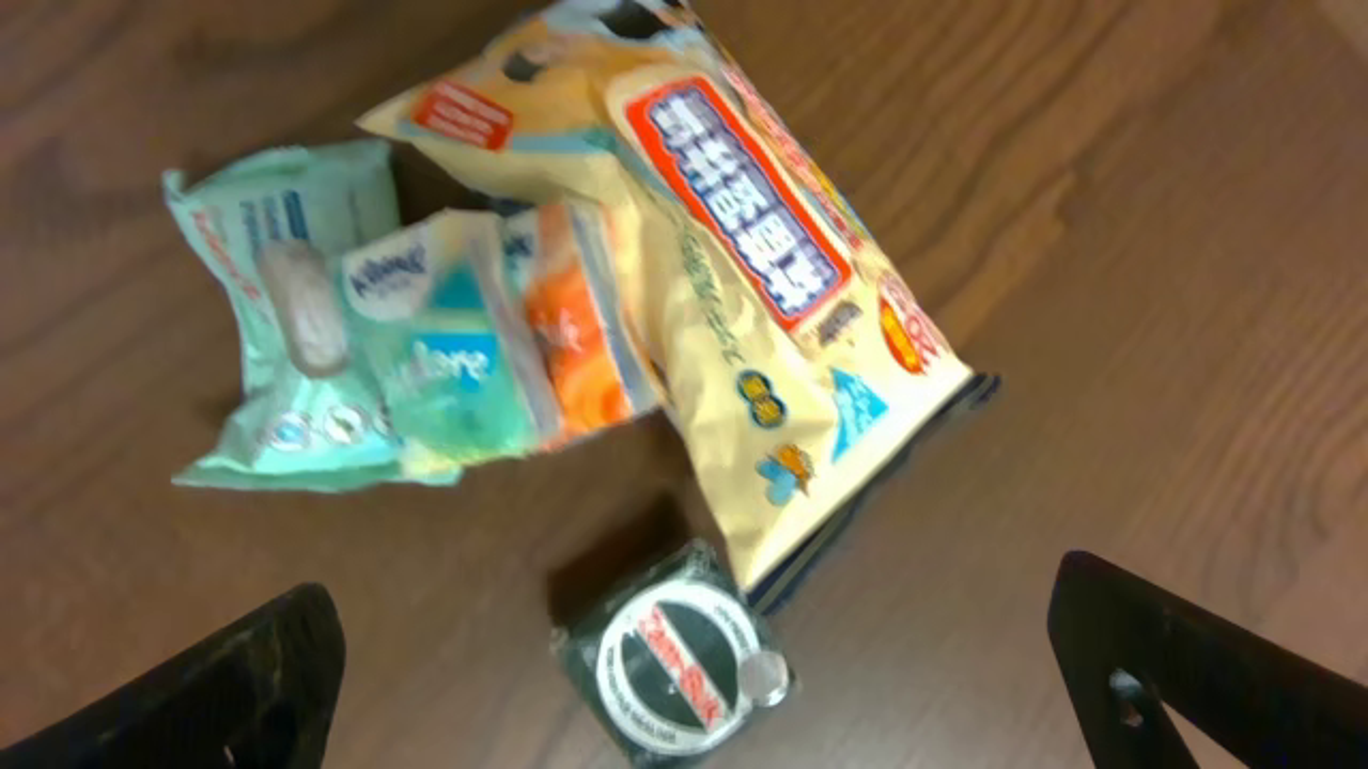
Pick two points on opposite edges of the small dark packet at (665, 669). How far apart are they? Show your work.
Actual span ≈ 6.3 cm
Opposite edges: (596, 717), (749, 611)
Span in the image = √((749 - 596)² + (717 - 611)²) = 186 px
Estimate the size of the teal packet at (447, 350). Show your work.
Actual span ≈ 7.2 cm
Opposite edges: (409, 229), (482, 459)
Span in the image = √((482 - 409)² + (459 - 229)²) = 241 px
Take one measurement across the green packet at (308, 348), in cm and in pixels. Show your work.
Actual span ≈ 11.7 cm
Opposite edges: (294, 148), (318, 489)
Span in the image = √((318 - 294)² + (489 - 148)²) = 342 px
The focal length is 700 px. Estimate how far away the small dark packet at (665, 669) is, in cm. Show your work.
Depth = focal length · actual span / span in the image = 700 · 6.3 / 186 = 23.7 cm
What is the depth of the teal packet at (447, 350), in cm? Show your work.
Depth = focal length · actual span / span in the image = 700 · 7.2 / 241 = 20.9 cm
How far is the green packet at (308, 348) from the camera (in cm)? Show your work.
Depth = focal length · actual span / span in the image = 700 · 11.7 / 342 = 23.9 cm
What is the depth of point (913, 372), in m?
0.248
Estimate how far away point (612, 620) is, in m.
0.236
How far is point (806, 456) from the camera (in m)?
0.219
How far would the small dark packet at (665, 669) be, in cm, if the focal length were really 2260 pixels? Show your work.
Depth = focal length · actual span / span in the image = 2260 · 6.3 / 186 = 76.5 cm
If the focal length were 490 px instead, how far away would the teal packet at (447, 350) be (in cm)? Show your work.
Depth = focal length · actual span / span in the image = 490 · 7.2 / 241 = 14.6 cm
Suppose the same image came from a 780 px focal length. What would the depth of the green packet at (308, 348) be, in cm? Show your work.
Depth = focal length · actual span / span in the image = 780 · 11.7 / 342 = 26.7 cm
